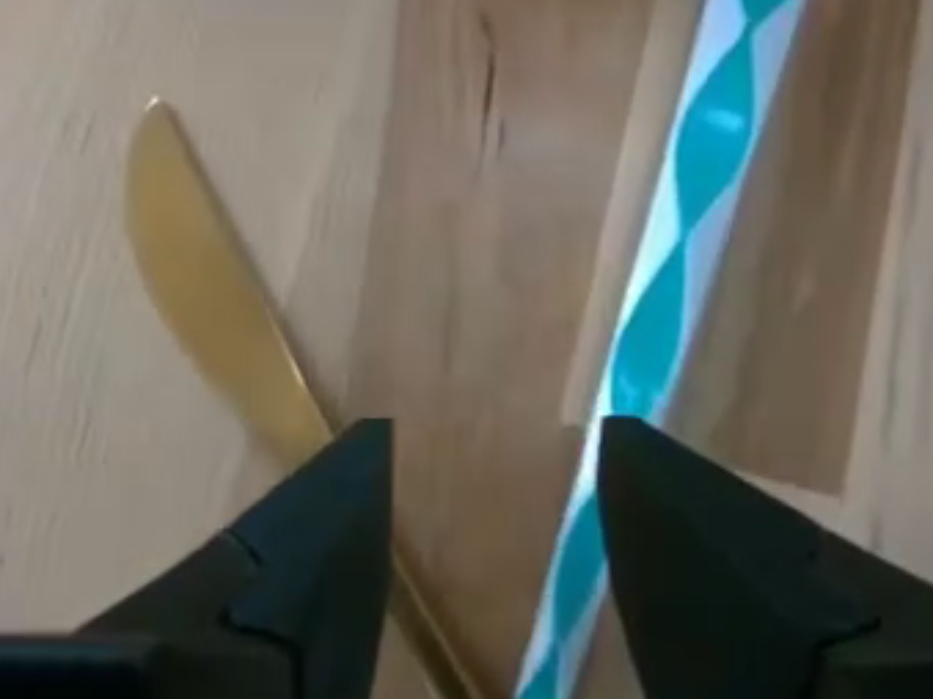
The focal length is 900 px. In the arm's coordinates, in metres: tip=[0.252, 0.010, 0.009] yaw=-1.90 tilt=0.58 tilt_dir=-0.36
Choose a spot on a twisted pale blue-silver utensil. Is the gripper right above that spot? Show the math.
Twisted pale blue-silver utensil: at (675, 257)
Going straight down, the gripper lands at: (493, 469)
Gap right in the picture ≈ 0.029 m
Gap up in the picture ≈ 0.032 m
Picture right, in the arm's axes = (cos(yaw), sin(yaw)) = (cos(-1.90), sin(-1.90)) = (-0.323, -0.946)
Picture up, in the arm's axes = (-sin(yaw), cos(yaw)) = (0.946, -0.323)
Move = gap right × picture right + gap up × picture up = 0.029 × (-0.323, -0.946) + 0.032 × (0.946, -0.323) = (0.021, -0.038) m
Target = tip + move = (0.252, 0.010) + (0.021, -0.038) = (0.273, -0.028) m
Length of the move = √(0.021² + (-0.038)²) = 0.043 m
Lined up (within 0.02 m)? 0.043 ≥ 0.02, so no
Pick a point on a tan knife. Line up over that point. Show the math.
Tan knife: at (207, 293)
Going straight down, the gripper lands at: (493, 469)
Gap right in the picture ≈ -0.043 m
Gap up in the picture ≈ 0.026 m
Picture right, in the arm's axes = (cos(yaw), sin(yaw)) = (cos(-1.90), sin(-1.90)) = (-0.323, -0.946)
Picture up, in the arm's axes = (-sin(yaw), cos(yaw)) = (0.946, -0.323)
Move = gap right × picture right + gap up × picture up = -0.043 × (-0.323, -0.946) + 0.026 × (0.946, -0.323) = (0.038, 0.032) m
Target = tip + move = (0.252, 0.010) + (0.038, 0.032) = (0.290, 0.042) m
Length of the move = √(0.038² + 0.032²) = 0.050 m
Already lined up (within 0.02 m)? 0.050 ≥ 0.02, so no
